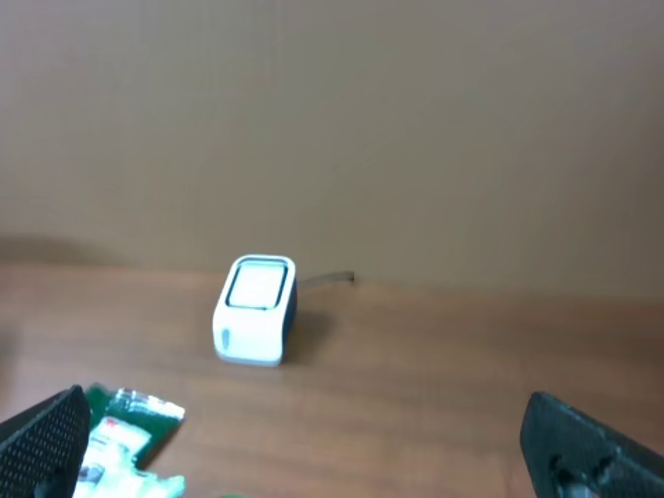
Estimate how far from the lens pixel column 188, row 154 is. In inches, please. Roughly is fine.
Approx. 26 inches.

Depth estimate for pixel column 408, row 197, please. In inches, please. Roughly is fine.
Approx. 25 inches.

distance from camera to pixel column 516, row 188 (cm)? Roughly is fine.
Approx. 60 centimeters.

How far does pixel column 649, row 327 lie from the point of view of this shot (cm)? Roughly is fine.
Approx. 59 centimeters.

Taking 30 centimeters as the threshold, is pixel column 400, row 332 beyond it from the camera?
Yes.

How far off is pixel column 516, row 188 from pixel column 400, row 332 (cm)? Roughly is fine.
Approx. 24 centimeters.

